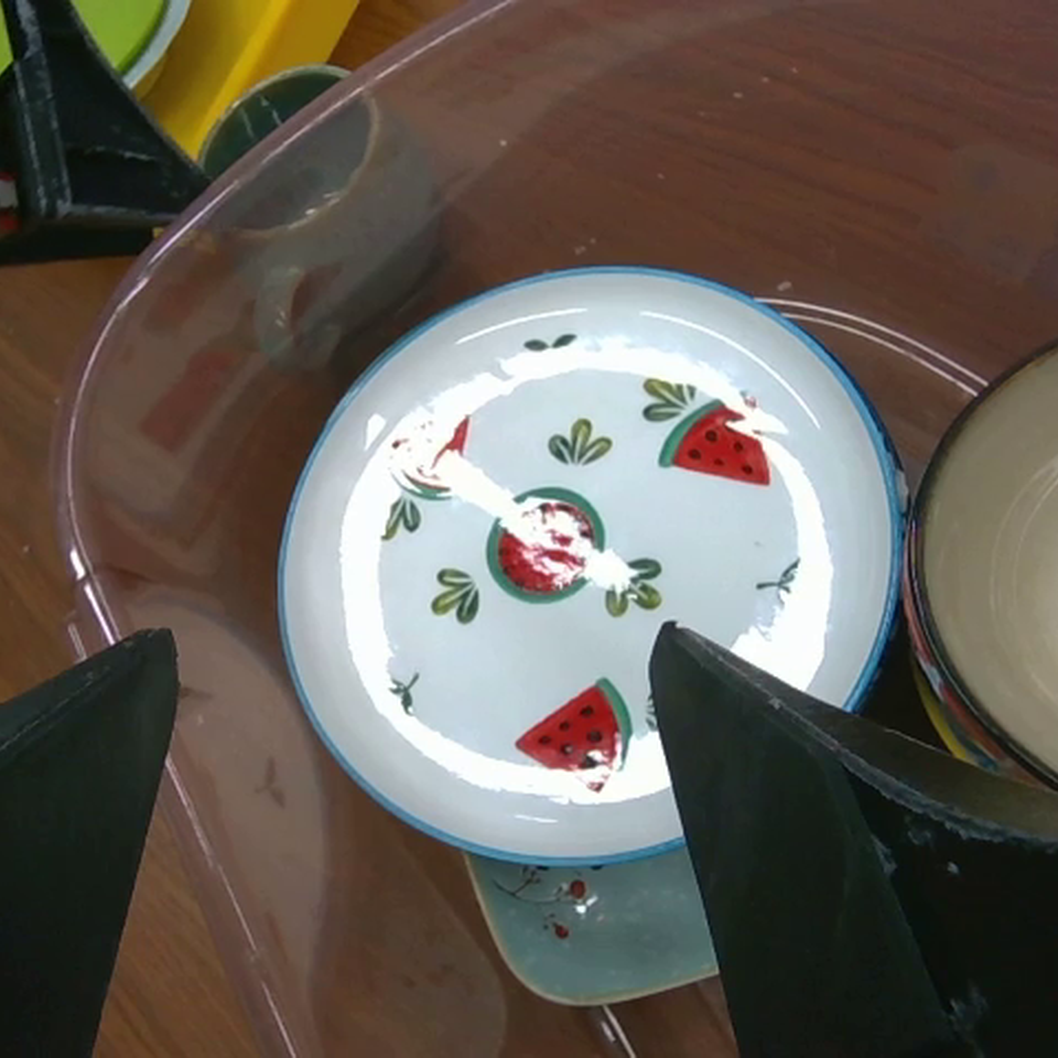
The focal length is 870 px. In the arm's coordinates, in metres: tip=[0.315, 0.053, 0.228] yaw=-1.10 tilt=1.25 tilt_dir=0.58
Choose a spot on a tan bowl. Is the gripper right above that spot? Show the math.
Tan bowl: at (1006, 556)
Going straight down, the gripper lands at: (552, 747)
Offset right in the picture: about 0.127 m
Offset up in the picture: about 0.040 m
Picture right, in the arm's axes = (cos(yaw), sin(yaw)) = (cos(-1.10), sin(-1.10)) = (0.454, -0.891)
Picture up, in the arm's axes = (-sin(yaw), cos(yaw)) = (0.891, 0.454)
Move = offset right * picture right + offset up * picture up = 0.127 * (0.454, -0.891) + 0.040 * (0.891, 0.454) = (0.093, -0.095) m
New position = tip + move = (0.315, 0.053) + (0.093, -0.095) = (0.408, -0.042) m
Distance to move = sqrt(0.093^2 + (-0.095)^2) = 0.133 m
Lined up (within 0.02 m)? 0.133 >= 0.02, so no
